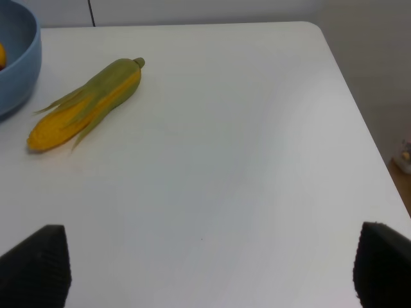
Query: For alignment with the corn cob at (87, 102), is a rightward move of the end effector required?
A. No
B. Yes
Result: A
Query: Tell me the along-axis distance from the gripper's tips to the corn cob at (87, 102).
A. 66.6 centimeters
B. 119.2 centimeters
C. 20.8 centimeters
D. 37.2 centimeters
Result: D
